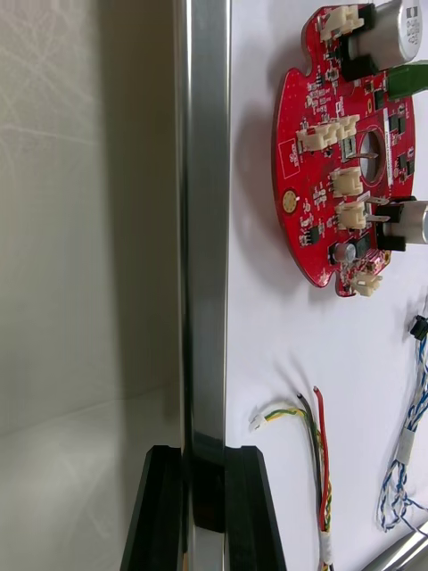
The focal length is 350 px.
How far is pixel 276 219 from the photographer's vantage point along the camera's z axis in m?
0.155

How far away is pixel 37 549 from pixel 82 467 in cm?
2.9

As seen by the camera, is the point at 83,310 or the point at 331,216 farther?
the point at 331,216

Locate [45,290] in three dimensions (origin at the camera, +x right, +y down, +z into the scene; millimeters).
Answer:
(-46, 1, 100)

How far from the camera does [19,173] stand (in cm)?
9.1

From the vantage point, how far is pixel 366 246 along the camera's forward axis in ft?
0.551

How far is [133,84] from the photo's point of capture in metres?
0.102

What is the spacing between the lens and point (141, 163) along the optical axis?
108 mm

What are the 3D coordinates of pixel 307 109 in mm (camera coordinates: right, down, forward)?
(39, -67, 134)

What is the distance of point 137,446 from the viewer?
0.421 ft

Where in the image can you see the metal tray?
[205,222]

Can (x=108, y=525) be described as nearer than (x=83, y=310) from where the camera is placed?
No

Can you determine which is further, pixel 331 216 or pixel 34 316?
pixel 331 216

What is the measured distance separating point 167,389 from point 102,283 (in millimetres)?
47

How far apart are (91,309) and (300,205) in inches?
3.49

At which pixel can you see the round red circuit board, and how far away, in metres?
(343, 151), 0.149 metres

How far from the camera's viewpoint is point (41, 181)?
0.310 feet

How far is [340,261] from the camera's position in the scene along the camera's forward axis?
0.519ft

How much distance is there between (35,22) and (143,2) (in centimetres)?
3.1
